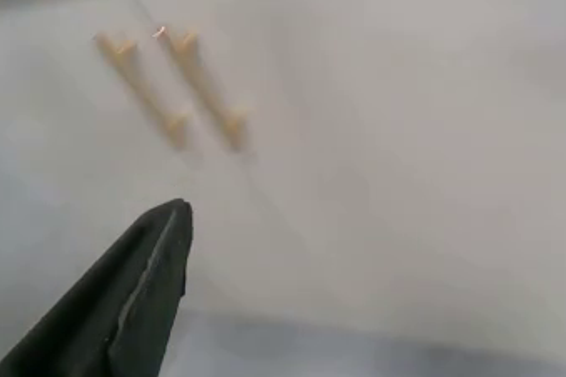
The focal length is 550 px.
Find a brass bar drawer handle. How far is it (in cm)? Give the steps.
Position in the image: (117, 52)
Opposite edges: (111, 40), (184, 134)
Apparent size = sqrt((184 - 111)^2 + (134 - 40)^2) = 119 px
True size ≈ 12.1 cm
Depth = focal length * true size / apparent size = 550 * 12.1 / 119 = 55.9 cm
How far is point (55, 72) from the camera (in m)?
0.614
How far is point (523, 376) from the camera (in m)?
0.884
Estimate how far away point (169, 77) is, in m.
0.565
